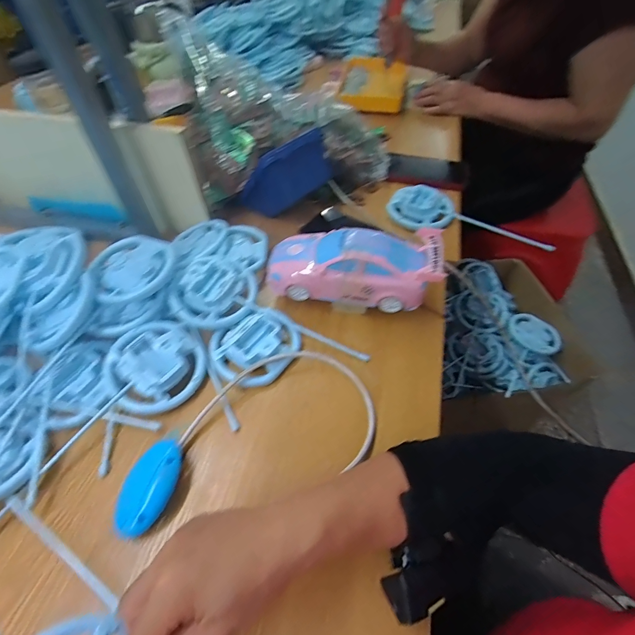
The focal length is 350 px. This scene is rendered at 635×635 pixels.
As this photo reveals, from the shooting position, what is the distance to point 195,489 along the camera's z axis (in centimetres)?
33.9

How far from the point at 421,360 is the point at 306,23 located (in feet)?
3.262

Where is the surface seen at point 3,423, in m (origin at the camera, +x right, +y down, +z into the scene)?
(-0.309, 0.105, 0.349)

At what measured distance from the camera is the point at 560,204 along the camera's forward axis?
0.771 metres

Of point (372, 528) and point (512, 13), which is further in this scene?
point (512, 13)

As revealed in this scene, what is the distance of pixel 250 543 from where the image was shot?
224 mm

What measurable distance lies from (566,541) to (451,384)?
1.507ft

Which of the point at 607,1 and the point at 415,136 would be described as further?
the point at 415,136

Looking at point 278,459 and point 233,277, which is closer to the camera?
point 278,459

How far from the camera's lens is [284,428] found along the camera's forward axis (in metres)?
0.382

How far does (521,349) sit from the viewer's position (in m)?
0.708

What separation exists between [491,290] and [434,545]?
0.595 meters

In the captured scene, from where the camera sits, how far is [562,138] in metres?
0.646

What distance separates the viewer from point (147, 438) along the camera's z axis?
0.370 meters

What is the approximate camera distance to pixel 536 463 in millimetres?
294

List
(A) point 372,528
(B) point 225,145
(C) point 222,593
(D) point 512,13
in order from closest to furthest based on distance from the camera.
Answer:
(C) point 222,593, (A) point 372,528, (B) point 225,145, (D) point 512,13

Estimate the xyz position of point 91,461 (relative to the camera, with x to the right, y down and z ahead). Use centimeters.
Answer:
(-22.5, 14.4, 35.3)

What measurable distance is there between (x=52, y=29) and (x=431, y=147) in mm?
644

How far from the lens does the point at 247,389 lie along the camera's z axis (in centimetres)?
40.1

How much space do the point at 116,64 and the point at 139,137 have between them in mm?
80

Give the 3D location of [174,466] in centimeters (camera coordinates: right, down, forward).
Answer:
(-13.3, 13.8, 32.8)

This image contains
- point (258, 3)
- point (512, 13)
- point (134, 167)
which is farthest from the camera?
point (258, 3)

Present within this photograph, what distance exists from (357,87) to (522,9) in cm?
34.9
